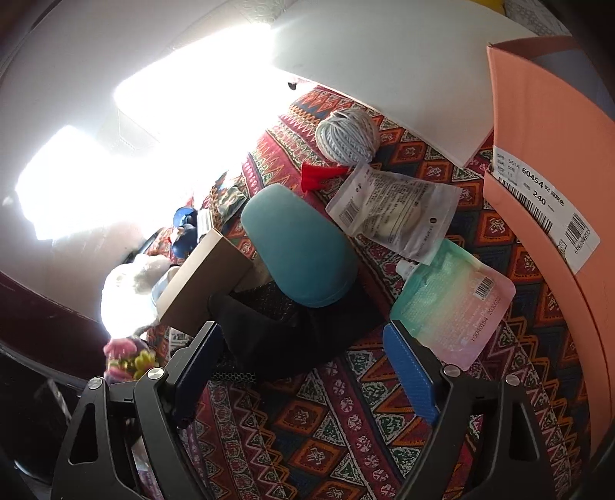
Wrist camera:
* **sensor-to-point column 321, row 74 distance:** 28.0cm
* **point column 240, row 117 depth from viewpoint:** 49.5cm
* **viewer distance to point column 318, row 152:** 31.3cm
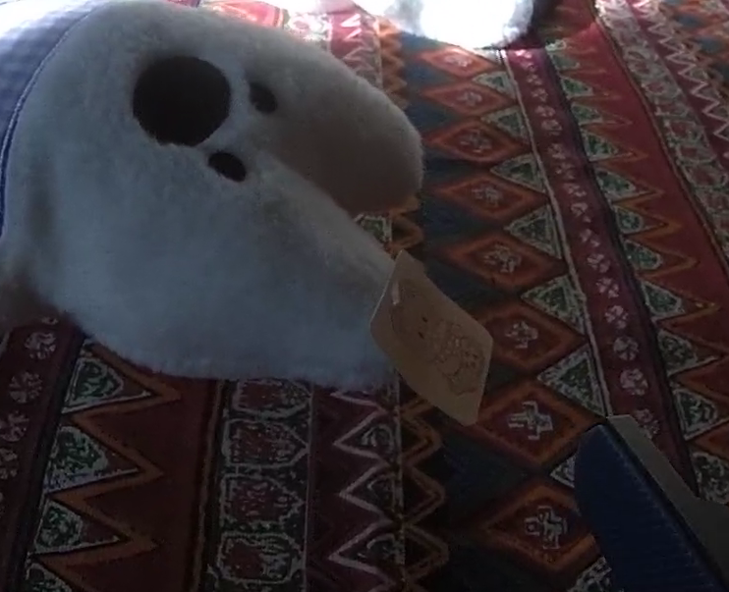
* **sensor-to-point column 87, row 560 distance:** 18.7cm
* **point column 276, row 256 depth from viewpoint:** 19.7cm
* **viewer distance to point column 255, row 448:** 22.0cm
